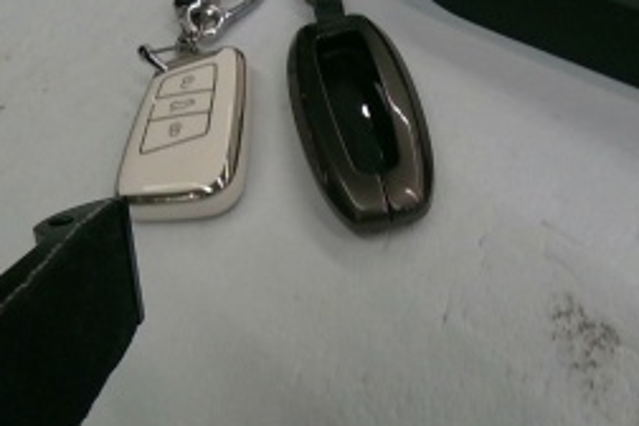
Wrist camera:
- In relation to the dark grey key fob @ 356,107, is the white key fob @ 183,158 right or left in the image?
- left
- At a 2.8 centimetres opening, is the white key fob @ 183,158 too wide for the gripper fingers?
- yes
